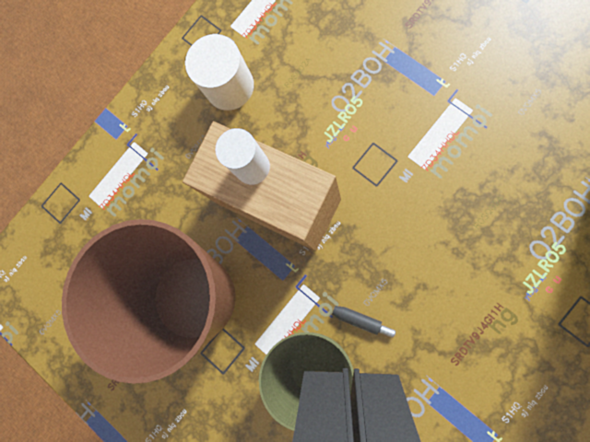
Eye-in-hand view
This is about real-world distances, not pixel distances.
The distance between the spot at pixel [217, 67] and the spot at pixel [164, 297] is 17.3 centimeters.
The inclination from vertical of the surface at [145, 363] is 8°.
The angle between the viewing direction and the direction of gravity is 11°.
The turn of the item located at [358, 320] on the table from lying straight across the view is 22°.
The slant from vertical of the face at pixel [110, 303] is 8°.
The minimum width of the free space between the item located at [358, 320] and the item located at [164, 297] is 7.1 centimeters.
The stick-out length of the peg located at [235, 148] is 4.1 centimeters.
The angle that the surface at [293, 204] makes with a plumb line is 90°.
